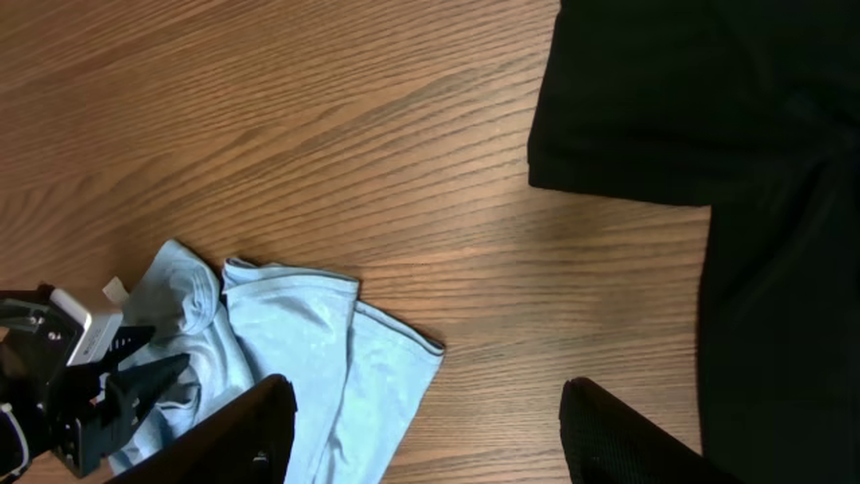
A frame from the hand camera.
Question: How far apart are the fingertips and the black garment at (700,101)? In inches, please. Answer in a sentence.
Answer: The black garment at (700,101) is located 9.9 inches from the end effector's fingertips.

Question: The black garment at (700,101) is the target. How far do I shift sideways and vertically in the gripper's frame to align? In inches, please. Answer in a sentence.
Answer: Aligning the claw with the black garment at (700,101) in the gripper's own frame takes 6.2 inches to the right and 1.6 inches up.

